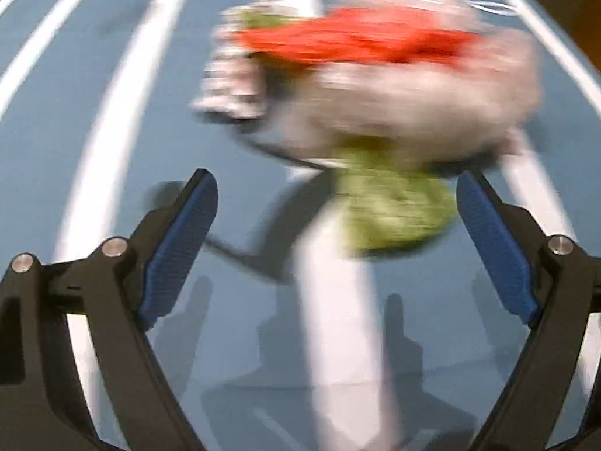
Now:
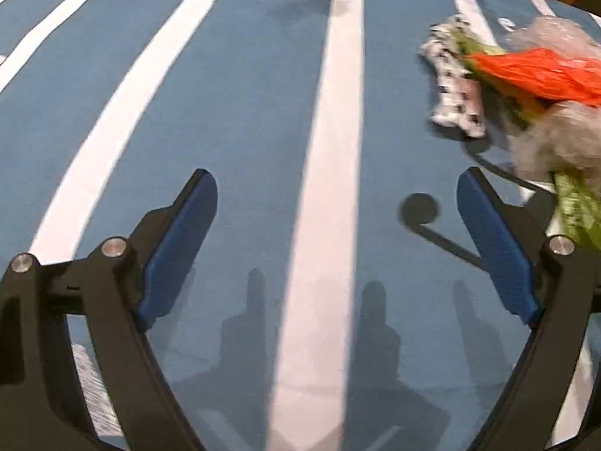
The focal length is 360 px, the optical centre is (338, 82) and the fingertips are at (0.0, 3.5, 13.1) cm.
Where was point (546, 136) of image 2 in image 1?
[311, 107]
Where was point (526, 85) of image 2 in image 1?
[285, 54]
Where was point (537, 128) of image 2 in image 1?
[302, 98]
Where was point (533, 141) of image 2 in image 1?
[297, 113]
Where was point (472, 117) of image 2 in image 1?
[245, 97]
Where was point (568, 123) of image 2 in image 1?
[334, 88]
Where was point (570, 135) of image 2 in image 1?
[341, 102]
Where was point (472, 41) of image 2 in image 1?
[272, 16]
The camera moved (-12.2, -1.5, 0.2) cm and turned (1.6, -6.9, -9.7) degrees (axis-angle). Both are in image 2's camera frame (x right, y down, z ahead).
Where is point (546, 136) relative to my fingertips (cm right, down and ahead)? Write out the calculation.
In image 1: (311, 107)
Lens distortion: too large to triangulate
Depth ≈ 19.3 cm
Right of the camera ≈ 12.8 cm
Down from the camera ≈ 3.3 cm
From the fingertips = (right, down, depth) - fingertips = (12.8, 3.3, 19.3) - (0.0, 3.5, 13.1) = (12.8, -0.2, 6.2) cm
Would closing now pinch that exact spot? no
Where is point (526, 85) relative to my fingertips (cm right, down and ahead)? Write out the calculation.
In image 1: (285, 54)
Lens distortion: too large to triangulate
Depth ≈ 20.8 cm
Right of the camera ≈ 12.1 cm
Down from the camera ≈ 0.2 cm
From the fingertips = (right, down, depth) - fingertips = (12.1, 0.2, 20.8) - (0.0, 3.5, 13.1) = (12.1, -3.3, 7.7) cm
Would closing now pinch that exact spot? no
